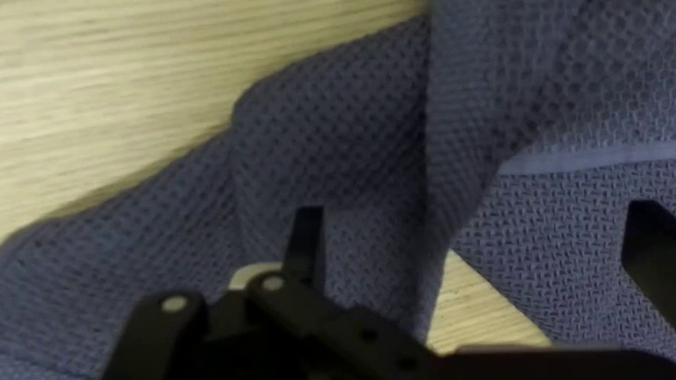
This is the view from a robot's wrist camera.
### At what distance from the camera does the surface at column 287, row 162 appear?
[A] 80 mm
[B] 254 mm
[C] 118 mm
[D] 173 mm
[D] 173 mm

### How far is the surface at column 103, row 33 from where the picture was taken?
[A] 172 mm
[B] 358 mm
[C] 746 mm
[A] 172 mm

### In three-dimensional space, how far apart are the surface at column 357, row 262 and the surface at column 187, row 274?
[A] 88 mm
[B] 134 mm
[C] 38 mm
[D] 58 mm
[D] 58 mm

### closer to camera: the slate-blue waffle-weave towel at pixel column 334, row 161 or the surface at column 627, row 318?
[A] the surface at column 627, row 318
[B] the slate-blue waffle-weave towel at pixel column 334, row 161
[B] the slate-blue waffle-weave towel at pixel column 334, row 161

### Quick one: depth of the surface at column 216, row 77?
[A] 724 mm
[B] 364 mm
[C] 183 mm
[C] 183 mm

